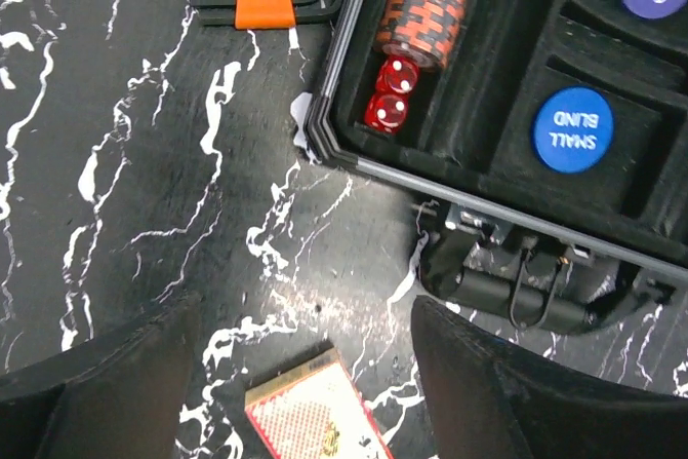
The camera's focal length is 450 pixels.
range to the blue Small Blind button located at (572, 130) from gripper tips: 209 mm
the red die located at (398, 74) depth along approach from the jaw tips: 133 mm
